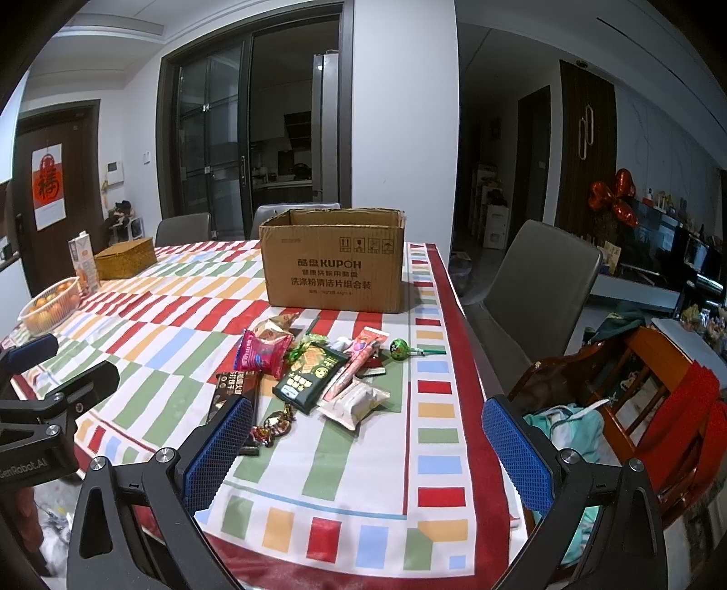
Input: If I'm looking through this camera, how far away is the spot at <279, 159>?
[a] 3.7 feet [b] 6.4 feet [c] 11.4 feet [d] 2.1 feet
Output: c
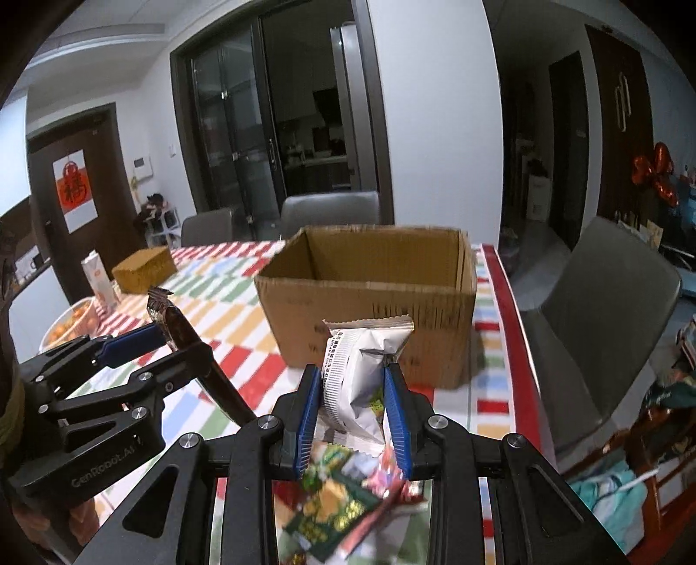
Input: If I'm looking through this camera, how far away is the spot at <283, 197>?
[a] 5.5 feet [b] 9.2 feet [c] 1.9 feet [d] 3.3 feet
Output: a
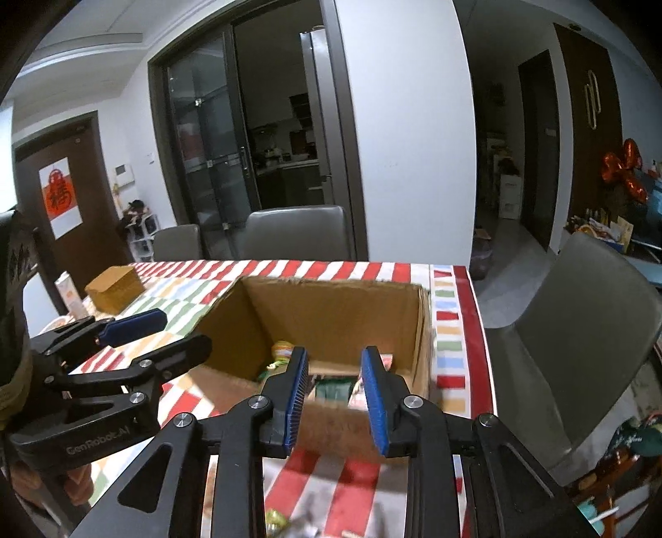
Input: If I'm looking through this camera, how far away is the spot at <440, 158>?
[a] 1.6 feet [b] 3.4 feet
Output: b
